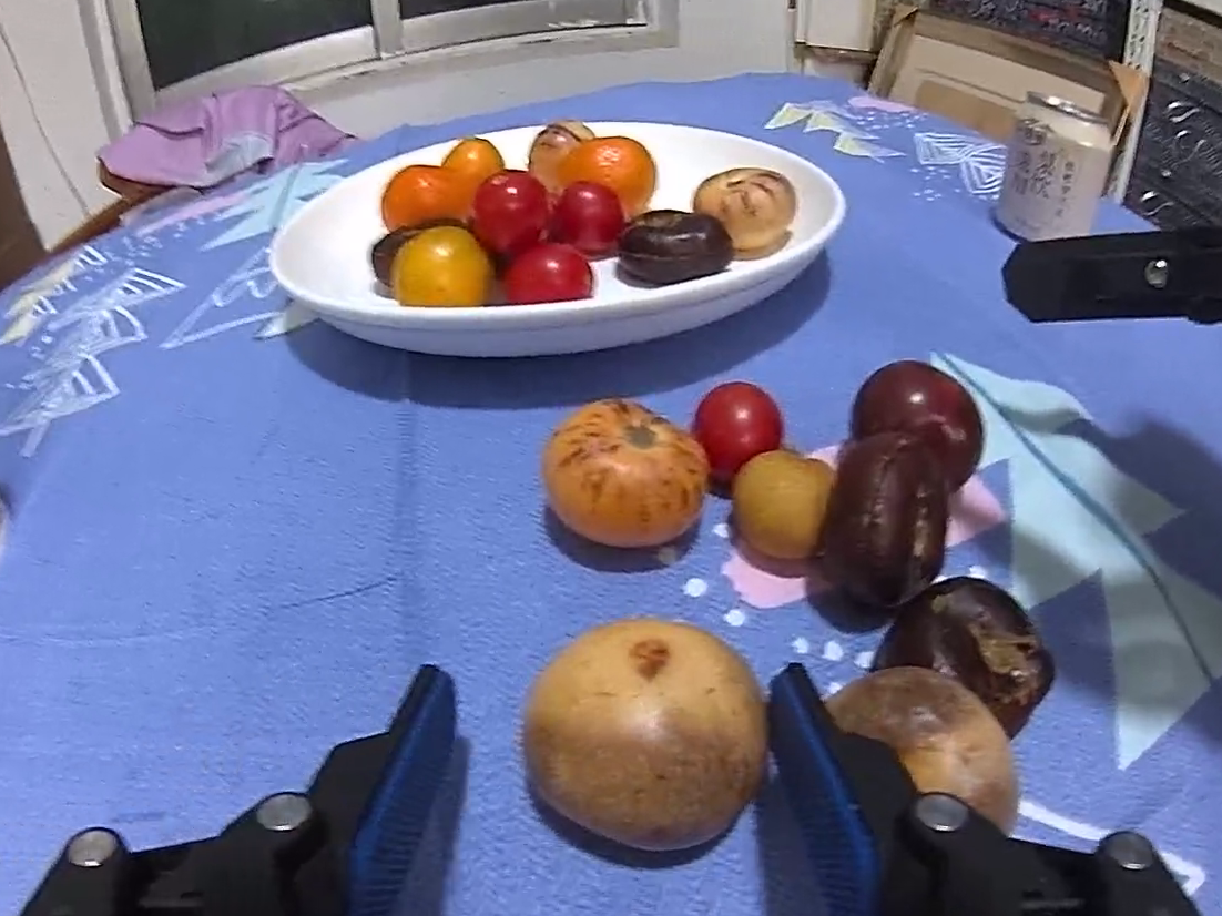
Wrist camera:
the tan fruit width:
4.3 cm
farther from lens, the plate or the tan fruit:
the plate
